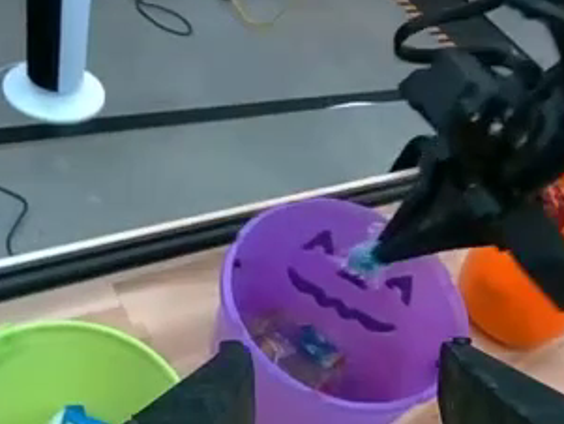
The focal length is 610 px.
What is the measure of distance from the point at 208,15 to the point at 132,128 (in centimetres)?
83.1

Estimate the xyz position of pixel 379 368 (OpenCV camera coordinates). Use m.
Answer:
(0.081, 0.130, 0.495)

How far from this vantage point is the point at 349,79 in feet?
8.37

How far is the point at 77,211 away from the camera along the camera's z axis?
165.4 centimetres

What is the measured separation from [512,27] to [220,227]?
10.249ft

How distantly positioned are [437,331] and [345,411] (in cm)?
12.7

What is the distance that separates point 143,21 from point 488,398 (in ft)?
8.19

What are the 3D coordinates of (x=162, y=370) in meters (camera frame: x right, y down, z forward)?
(-0.070, 0.093, 0.352)

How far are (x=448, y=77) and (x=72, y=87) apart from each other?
1.78 metres

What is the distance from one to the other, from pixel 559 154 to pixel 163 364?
256 mm

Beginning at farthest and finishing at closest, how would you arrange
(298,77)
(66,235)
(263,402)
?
(298,77) > (66,235) > (263,402)

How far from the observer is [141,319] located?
1.647ft

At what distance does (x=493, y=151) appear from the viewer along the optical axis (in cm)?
33.4

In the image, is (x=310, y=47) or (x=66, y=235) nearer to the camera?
(x=66, y=235)

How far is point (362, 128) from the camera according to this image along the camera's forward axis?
2.33 metres

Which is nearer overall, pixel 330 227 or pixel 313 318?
pixel 330 227

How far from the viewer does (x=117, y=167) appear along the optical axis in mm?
1811

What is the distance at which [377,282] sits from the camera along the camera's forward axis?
499 mm

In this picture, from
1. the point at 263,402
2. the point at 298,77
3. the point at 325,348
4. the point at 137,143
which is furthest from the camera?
the point at 298,77

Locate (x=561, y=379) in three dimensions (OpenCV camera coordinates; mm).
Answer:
(283, 170, 595)

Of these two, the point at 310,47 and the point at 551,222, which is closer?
the point at 551,222

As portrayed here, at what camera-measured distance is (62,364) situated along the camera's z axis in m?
0.37

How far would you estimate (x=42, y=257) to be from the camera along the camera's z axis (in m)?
0.50
